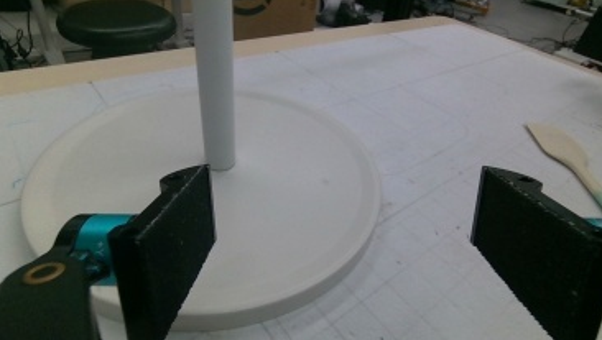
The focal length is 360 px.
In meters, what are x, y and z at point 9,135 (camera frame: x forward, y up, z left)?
(0.247, 0.024, 0.200)

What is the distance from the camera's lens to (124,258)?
68 millimetres

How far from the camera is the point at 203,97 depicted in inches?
7.77

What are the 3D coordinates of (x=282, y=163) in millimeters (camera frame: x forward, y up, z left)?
(240, 4, 13)

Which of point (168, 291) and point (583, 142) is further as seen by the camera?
point (583, 142)

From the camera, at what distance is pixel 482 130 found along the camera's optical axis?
1.106ft

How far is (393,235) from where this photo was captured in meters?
0.215

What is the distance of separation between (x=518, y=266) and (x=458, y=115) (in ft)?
0.997

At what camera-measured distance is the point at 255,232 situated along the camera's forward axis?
0.624ft

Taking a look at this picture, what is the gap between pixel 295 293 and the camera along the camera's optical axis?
6.49 inches

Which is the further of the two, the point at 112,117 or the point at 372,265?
the point at 112,117

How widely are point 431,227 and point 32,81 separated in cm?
35.1

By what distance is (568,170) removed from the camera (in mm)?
300

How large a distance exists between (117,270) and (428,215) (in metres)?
0.202

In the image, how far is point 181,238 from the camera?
8.4cm

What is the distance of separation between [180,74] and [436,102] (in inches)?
10.38

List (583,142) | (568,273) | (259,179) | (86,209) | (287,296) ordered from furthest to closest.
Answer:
1. (583,142)
2. (259,179)
3. (86,209)
4. (287,296)
5. (568,273)

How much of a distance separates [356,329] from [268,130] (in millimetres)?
157

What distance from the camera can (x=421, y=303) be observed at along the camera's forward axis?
180 millimetres

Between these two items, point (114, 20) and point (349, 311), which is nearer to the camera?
point (349, 311)

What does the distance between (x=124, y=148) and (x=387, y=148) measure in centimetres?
19.4

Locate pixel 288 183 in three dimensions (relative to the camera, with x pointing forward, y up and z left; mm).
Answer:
(225, -8, 8)

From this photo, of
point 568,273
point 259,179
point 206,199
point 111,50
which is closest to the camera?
point 568,273
